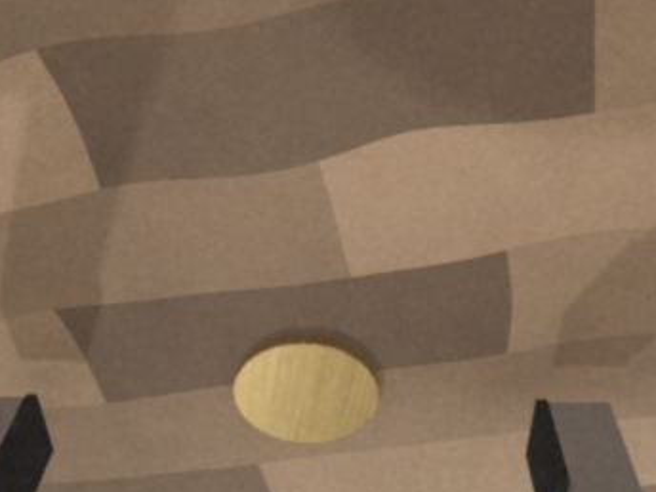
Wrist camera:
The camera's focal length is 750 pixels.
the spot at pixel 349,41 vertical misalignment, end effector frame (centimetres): up 6
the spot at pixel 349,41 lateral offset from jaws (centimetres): right 1
